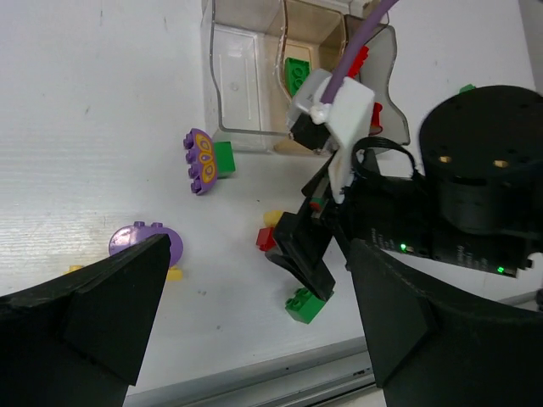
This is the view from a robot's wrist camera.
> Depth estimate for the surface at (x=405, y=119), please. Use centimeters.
41.2 centimeters
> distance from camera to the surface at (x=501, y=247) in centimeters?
19.3 centimeters
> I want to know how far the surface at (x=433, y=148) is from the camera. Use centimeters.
15.7 centimeters
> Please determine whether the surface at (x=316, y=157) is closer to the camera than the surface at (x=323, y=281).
no
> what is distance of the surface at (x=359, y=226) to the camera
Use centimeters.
24.5 centimeters
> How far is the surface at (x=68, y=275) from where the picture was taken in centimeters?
9.6 centimeters
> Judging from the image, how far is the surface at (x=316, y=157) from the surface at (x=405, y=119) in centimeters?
11.9 centimeters
